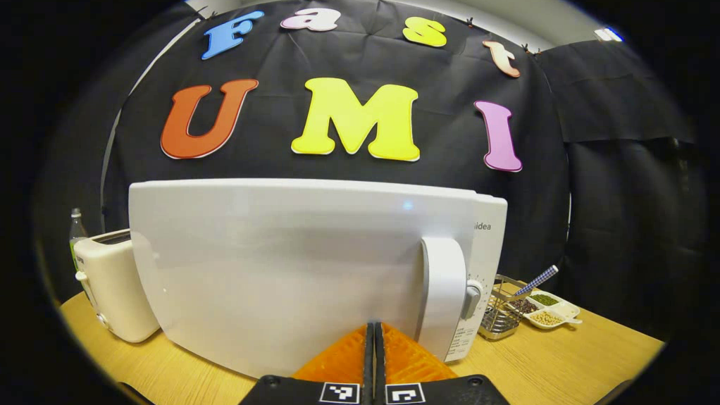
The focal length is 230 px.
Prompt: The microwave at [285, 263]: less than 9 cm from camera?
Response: no

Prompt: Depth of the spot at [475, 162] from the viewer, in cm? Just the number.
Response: 59.0

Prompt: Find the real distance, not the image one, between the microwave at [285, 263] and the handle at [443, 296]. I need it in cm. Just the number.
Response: 10.7

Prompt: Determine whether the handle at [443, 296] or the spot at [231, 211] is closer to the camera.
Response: handle at [443, 296]

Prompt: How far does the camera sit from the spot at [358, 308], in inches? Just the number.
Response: 5.7

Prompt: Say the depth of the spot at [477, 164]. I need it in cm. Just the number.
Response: 59.0

